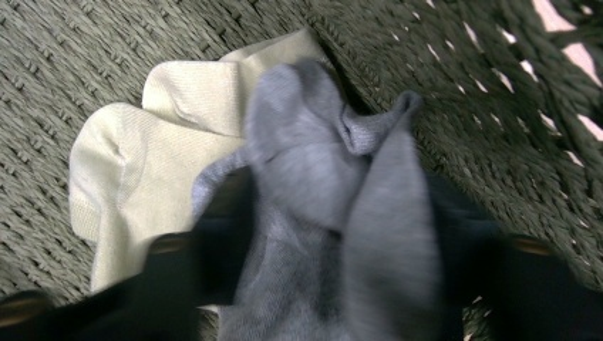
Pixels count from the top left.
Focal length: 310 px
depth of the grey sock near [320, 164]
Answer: Around 4.0 inches
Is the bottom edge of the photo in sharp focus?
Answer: No, the things along the bottom edge look blurry.
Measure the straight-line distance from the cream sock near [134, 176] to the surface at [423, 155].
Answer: Around 5.5 inches
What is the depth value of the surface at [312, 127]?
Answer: Around 4.3 inches
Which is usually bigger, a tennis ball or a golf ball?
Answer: A tennis ball
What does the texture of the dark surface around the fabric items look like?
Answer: Woven, like braided cord
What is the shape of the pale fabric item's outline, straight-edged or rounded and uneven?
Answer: Rounded and uneven
